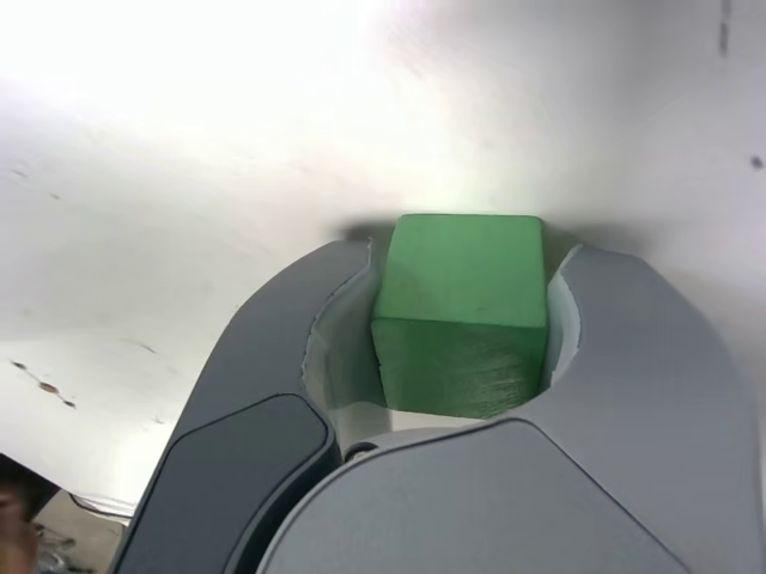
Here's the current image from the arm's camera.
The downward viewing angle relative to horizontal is 45°.
